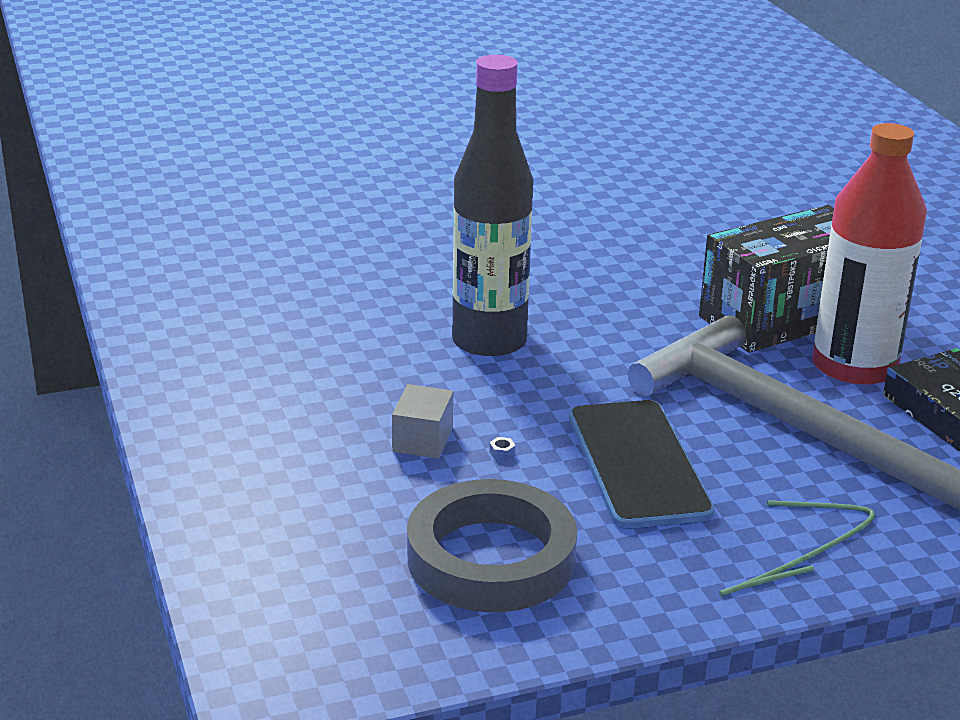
In the real scene, the point at x=553, y=524 and the phone @ x=640, y=465 are separated by 11.3 cm, point to point.
Out of the point at x=33, y=536 and the point at x=797, y=398, the one further from the camera is the point at x=33, y=536.
The distance from the camera to the phone @ x=640, y=465 is 112.1 cm.
The estimated depth of the block @ x=422, y=421 from the camera is 112.5 cm.
The distance between the lens and the point at x=818, y=669 is 227.2 cm.
